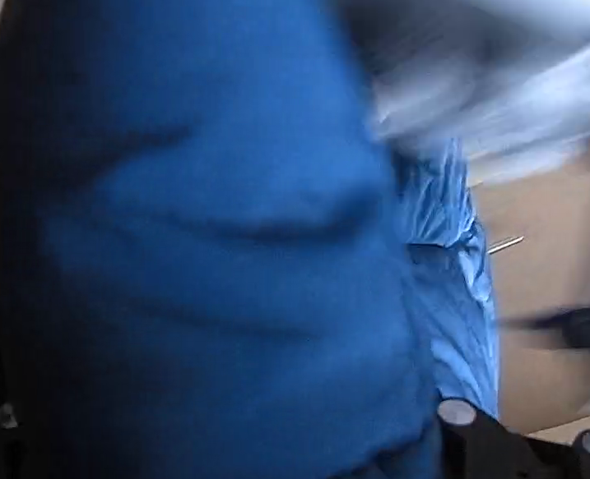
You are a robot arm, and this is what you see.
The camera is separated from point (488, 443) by three inches.
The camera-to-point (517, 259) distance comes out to fifty-two inches.
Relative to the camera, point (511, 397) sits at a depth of fifty-three inches.
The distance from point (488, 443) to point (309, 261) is two inches.
